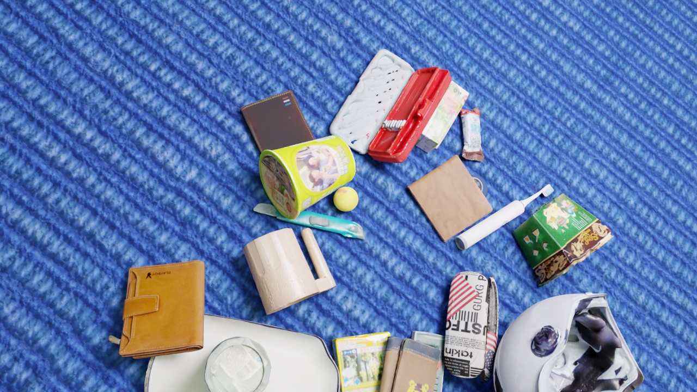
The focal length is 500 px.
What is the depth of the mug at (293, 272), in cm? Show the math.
Endpoints: (254, 281), (321, 252)
Real size ≈ 10.9 cm
Size in pixels = √((321 - 254)² + (281 - 252)²) = 73 px
Distance = focal length · real size / size in pixels = 500 · 10.9 / 73 = 74.7 cm
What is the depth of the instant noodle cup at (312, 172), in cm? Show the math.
Endpoints: (266, 194), (345, 142)
Real size ≈ 14.7 cm
Size in pixels = √((345 - 266)² + (194 - 142)²) = 95 px
Distance = focal length · real size / size in pixels = 500 · 14.7 / 95 = 77.4 cm
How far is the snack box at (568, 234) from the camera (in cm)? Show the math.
Endpoints: (530, 265), (598, 219)
Real size ≈ 14.0 cm
Size in pixels = √((598 - 530)² + (265 - 219)²) = 82 px
Distance = focal length · real size / size in pixels = 500 · 14.0 / 82 = 85.4 cm
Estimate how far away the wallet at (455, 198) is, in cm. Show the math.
Endpoints: (431, 170), (468, 227)
Real size ≈ 11.5 cm
Size in pixels = √((468 - 431)² + (227 - 170)²) = 68 px
Distance = focal length · real size / size in pixels = 500 · 11.5 / 68 = 84.6 cm
